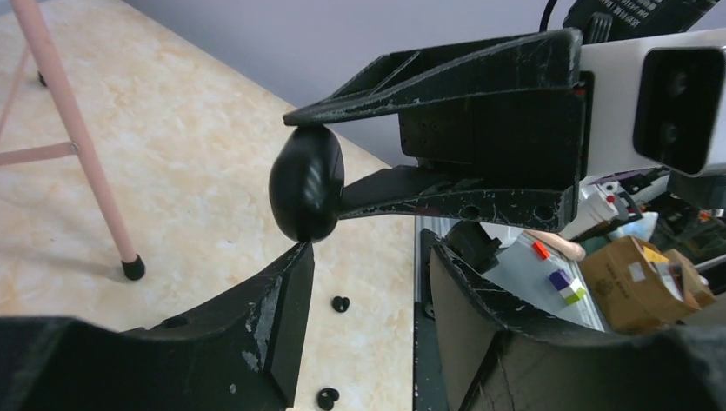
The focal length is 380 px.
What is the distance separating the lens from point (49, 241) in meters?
0.378

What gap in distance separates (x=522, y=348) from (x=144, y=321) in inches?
16.56

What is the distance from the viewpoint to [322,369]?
45.8 cm

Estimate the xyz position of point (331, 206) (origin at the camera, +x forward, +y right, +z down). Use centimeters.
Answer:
(14.2, -1.2, 0.0)

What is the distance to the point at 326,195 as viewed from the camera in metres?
0.138

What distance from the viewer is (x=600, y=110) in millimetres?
157

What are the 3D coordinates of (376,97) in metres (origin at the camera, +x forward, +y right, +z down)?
(0.162, 0.006, -0.047)

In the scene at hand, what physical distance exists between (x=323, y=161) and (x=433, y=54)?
0.087 m

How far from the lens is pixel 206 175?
54.1 cm

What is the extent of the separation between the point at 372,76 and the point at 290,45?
63.0 centimetres

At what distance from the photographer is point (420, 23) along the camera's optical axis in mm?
702

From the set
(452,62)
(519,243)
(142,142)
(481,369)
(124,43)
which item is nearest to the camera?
(481,369)

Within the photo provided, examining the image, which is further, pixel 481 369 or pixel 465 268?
pixel 465 268

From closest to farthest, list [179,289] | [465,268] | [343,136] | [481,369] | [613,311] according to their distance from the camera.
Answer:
1. [481,369]
2. [465,268]
3. [179,289]
4. [343,136]
5. [613,311]

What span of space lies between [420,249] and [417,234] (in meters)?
0.042

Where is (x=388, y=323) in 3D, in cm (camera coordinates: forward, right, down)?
(56.1, 3.8, 17.7)

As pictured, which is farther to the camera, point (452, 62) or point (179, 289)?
point (179, 289)

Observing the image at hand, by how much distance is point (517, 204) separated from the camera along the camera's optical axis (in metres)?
0.170

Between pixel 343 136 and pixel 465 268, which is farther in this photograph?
pixel 343 136

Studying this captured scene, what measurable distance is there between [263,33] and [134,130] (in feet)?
1.144

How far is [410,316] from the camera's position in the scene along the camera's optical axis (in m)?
0.596

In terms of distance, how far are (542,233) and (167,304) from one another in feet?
3.087

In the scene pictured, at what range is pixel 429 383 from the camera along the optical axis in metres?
0.533
